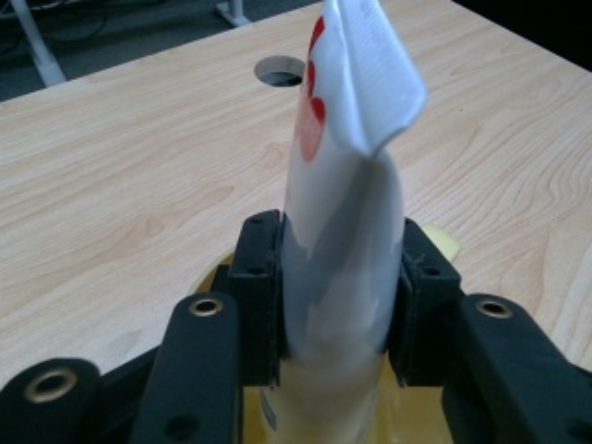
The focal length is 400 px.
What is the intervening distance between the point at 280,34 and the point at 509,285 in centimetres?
30.6

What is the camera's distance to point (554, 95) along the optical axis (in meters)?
0.363

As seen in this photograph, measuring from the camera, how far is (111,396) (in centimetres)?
6.2

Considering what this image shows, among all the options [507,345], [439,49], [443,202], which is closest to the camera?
[507,345]

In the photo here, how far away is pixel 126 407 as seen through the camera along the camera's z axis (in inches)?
2.50

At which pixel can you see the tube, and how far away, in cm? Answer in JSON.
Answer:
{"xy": [343, 245], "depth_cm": 6.9}

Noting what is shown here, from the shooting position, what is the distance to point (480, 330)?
0.221ft

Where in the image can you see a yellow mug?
(443, 243)

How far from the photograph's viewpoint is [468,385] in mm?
70

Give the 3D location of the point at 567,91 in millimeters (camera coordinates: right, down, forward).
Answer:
(246, -118, 367)

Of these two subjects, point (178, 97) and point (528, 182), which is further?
point (178, 97)

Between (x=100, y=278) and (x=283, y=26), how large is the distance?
12.03 inches

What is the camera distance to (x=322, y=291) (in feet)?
0.241

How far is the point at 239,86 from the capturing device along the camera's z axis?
1.118 feet

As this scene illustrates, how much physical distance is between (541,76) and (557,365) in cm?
40.5

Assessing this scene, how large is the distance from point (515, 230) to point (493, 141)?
0.286 feet

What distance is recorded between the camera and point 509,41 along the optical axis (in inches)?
16.33

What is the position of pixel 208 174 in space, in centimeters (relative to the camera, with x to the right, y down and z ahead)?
(-6.1, -3.3, 27.7)
